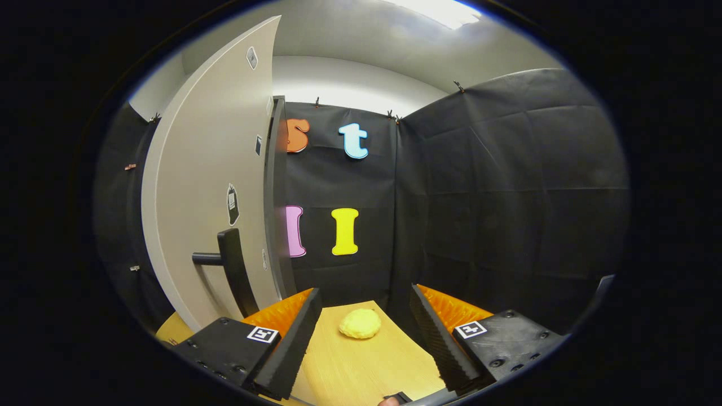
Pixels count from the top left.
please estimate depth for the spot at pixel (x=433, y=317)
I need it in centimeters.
8.4 centimeters
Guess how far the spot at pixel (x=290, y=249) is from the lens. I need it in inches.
34.5 inches
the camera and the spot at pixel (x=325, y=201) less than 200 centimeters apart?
yes
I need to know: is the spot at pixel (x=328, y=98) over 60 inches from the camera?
no
